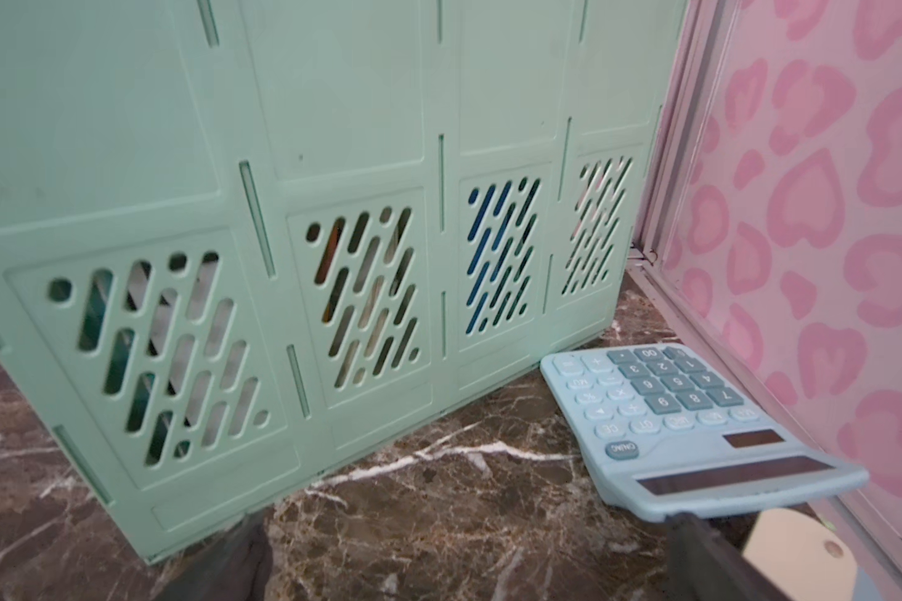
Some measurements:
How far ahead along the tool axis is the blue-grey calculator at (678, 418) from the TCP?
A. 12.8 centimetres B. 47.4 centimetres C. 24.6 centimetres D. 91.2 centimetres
A

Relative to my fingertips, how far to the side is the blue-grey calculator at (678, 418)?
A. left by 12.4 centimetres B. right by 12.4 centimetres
B

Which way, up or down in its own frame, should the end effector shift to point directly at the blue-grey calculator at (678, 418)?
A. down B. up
A

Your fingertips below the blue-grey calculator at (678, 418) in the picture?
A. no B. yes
B

